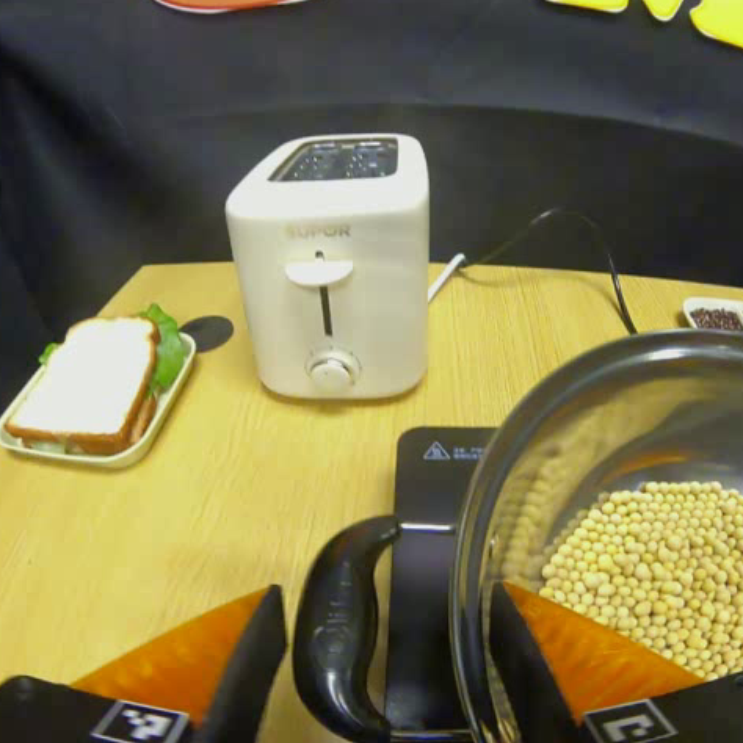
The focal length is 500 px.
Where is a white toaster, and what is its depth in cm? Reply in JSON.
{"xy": [329, 204], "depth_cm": 25.5}
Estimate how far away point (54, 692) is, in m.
0.062
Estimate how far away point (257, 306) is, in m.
0.301
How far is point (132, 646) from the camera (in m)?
0.202
